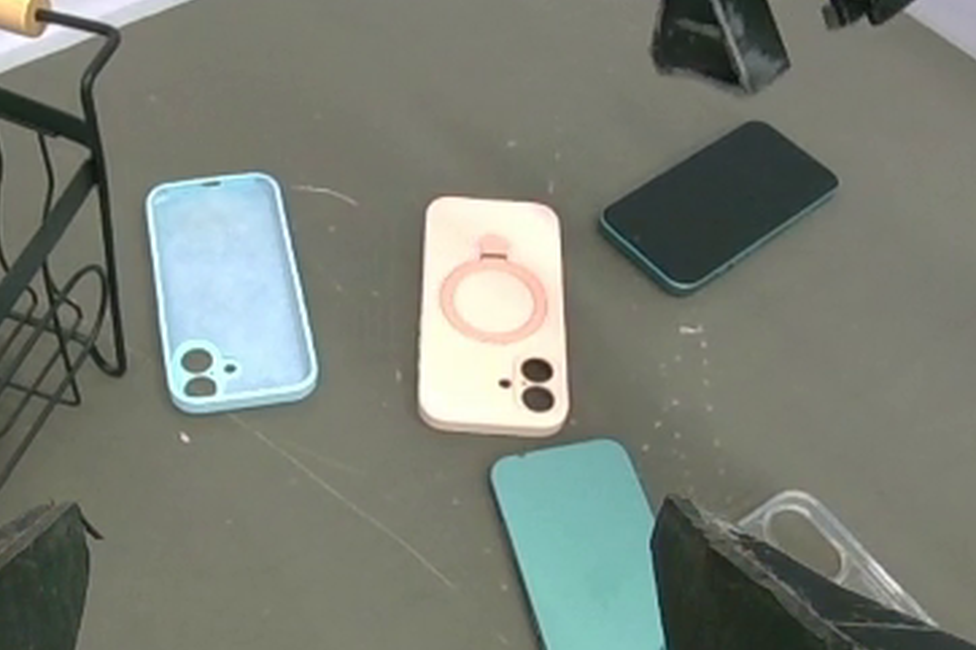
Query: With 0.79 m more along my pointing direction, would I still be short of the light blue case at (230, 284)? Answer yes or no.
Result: no
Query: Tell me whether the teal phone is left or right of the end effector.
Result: right
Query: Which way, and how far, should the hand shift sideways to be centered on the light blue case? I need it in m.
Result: 0.074 to the left
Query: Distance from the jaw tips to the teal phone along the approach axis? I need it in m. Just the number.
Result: 0.141
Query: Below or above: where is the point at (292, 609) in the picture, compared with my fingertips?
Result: below
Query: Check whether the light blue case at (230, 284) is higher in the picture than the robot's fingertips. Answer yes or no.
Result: yes
